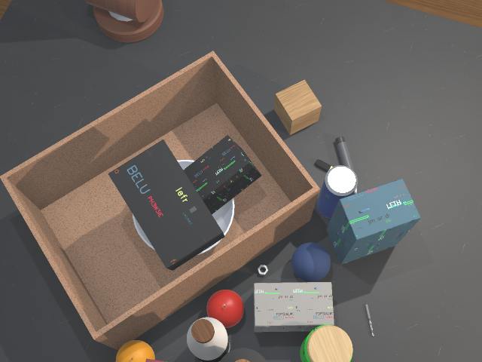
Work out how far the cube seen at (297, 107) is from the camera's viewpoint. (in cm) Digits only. 110.6
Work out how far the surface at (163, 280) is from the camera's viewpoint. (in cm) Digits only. 105.8
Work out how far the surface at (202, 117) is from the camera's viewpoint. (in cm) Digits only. 116.7
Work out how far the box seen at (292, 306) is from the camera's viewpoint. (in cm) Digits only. 96.2
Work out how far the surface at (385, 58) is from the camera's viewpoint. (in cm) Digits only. 121.1
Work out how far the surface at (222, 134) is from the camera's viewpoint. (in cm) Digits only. 115.3
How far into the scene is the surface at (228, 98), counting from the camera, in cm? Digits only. 108.0
